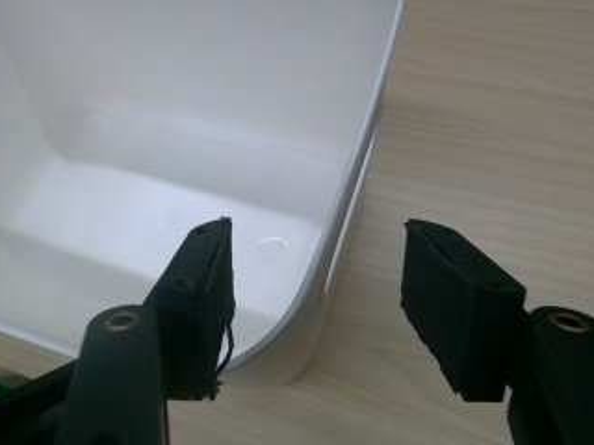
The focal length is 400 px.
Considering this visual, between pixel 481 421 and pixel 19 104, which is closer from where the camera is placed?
pixel 481 421

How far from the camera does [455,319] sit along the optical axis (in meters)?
0.075

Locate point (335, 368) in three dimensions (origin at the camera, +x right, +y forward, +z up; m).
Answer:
(0.021, 0.230, -0.083)

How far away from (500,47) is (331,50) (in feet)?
0.572

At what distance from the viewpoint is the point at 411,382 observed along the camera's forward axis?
223 mm

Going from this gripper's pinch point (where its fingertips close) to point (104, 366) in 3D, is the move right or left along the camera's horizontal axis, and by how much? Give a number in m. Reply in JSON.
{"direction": "left", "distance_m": 0.032}

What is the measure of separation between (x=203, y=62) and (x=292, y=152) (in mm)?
83

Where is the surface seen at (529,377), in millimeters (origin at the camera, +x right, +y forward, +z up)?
(38, 67, -25)

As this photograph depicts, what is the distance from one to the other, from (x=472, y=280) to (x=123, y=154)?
11.52 inches

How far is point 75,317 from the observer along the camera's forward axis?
247 millimetres

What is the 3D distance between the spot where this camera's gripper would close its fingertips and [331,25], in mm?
153

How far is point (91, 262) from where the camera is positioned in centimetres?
26.7

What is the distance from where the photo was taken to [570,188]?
26.3cm

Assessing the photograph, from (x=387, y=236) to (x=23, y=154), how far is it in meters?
0.262

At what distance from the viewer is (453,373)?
0.250 feet

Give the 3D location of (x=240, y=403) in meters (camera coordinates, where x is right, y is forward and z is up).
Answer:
(-0.032, 0.227, -0.102)

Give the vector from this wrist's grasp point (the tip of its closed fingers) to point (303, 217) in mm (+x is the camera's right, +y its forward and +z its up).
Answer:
(-1, 157, 10)

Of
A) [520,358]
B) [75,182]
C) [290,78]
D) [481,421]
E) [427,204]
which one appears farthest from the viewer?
[75,182]

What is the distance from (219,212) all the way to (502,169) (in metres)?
0.192

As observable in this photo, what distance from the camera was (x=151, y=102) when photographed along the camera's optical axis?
11.36 inches

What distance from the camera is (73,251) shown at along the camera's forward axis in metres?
0.272

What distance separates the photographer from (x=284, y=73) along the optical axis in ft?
0.804

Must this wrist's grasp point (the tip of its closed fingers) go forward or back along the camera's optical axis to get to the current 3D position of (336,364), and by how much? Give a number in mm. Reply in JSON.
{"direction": "forward", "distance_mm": 118}

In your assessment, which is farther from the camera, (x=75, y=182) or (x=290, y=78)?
(x=75, y=182)

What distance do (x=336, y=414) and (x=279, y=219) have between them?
0.123 m

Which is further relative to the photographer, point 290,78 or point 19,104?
point 19,104

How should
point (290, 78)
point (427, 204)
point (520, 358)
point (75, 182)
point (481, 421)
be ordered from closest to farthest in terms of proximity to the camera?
1. point (520, 358)
2. point (481, 421)
3. point (290, 78)
4. point (427, 204)
5. point (75, 182)
